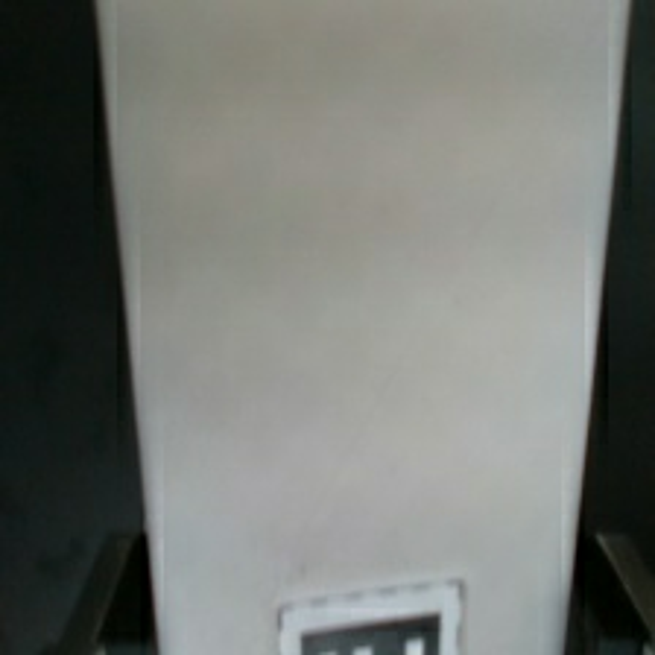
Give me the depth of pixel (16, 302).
approx. 180 mm
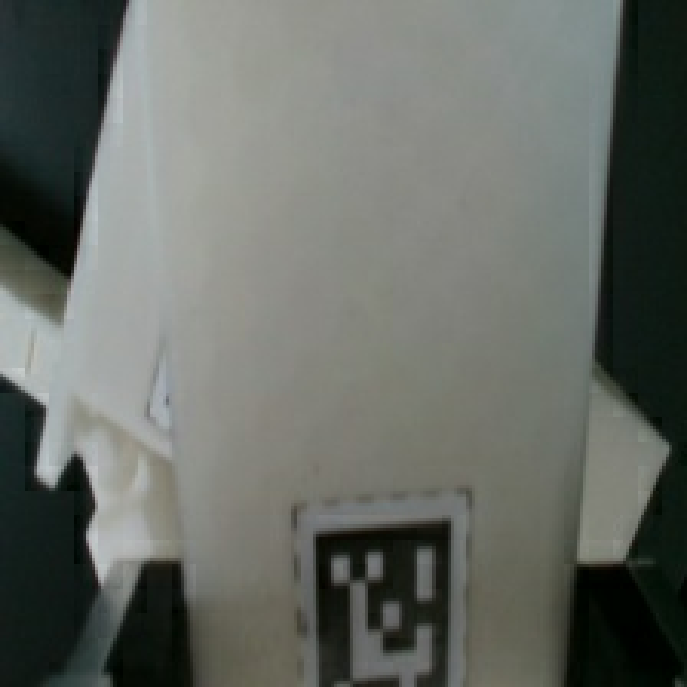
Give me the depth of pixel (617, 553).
approx. 108 mm
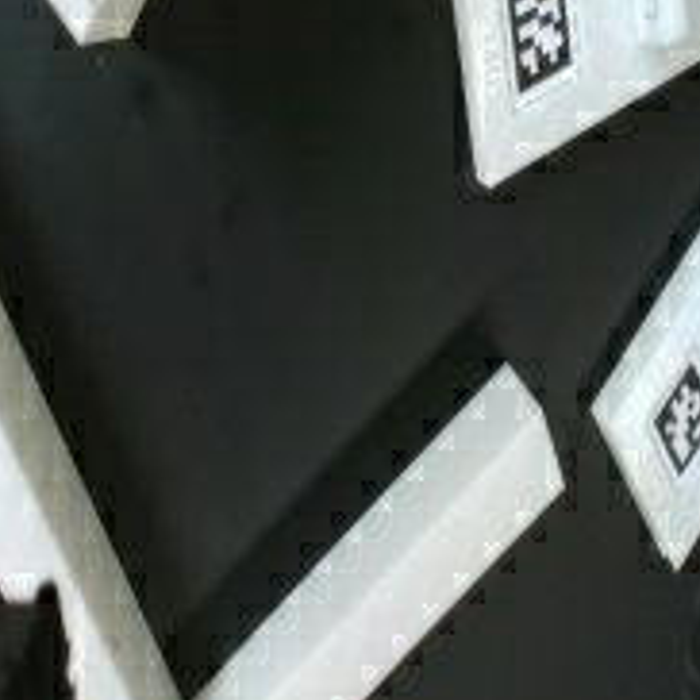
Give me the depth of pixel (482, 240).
approx. 233 mm
